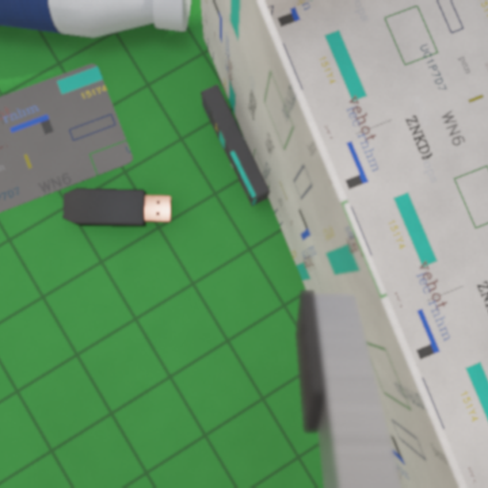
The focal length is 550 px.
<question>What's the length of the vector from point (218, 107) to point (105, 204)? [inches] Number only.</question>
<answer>2.7</answer>
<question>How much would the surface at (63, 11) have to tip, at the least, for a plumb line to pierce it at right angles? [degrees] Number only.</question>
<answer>62</answer>
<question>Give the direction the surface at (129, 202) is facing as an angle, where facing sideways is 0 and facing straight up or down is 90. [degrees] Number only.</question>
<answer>90</answer>
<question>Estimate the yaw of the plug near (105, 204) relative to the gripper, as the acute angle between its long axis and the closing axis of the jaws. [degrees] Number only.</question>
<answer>1</answer>
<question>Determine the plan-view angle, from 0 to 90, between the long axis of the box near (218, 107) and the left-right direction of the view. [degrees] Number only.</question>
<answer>64</answer>
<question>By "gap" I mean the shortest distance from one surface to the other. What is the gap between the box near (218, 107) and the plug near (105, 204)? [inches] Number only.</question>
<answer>1.3</answer>
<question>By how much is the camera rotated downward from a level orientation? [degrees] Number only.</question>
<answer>85</answer>
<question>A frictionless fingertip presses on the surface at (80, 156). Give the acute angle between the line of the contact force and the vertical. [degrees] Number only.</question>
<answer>0</answer>
